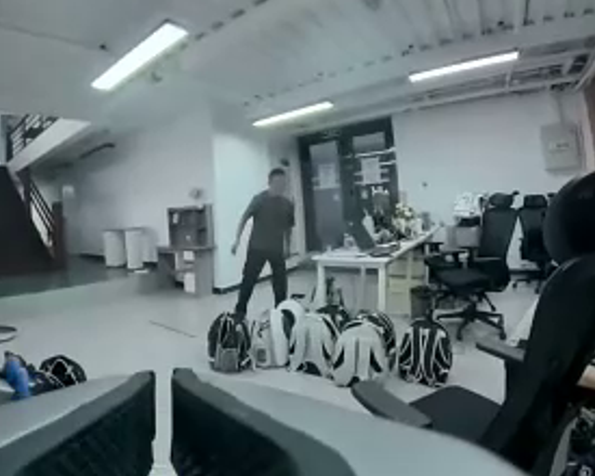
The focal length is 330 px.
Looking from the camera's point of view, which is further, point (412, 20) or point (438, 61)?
point (438, 61)

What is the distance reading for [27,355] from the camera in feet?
6.380

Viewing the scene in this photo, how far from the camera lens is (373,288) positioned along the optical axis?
3.908 metres

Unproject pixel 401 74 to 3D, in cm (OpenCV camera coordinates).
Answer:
(131.3, -184.9, 377.4)

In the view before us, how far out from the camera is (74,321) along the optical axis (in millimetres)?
2844

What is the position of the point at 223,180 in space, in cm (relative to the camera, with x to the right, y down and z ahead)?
(-95.5, -77.0, 429.7)

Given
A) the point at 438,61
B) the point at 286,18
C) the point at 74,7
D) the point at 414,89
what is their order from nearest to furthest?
the point at 74,7 → the point at 286,18 → the point at 438,61 → the point at 414,89

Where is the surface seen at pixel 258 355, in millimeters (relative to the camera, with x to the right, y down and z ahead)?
(-244, 844, 2322)

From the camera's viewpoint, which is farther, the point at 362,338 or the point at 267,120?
the point at 267,120

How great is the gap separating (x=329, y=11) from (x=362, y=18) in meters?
0.370

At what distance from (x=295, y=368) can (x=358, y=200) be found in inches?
132.91

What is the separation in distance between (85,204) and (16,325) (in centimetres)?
280.7

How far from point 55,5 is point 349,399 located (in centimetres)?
335.0

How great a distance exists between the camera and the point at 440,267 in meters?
3.578

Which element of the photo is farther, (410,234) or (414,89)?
(414,89)

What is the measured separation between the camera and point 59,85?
2739mm

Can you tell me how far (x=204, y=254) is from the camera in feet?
14.008

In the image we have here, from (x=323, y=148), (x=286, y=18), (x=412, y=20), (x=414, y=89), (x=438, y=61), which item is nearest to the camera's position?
(x=286, y=18)

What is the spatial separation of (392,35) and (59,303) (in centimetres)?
479.0

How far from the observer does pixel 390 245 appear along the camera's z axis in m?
3.186

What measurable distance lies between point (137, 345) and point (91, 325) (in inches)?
30.13

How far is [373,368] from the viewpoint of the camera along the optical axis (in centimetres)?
203.9

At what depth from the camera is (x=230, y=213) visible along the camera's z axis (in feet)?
14.520
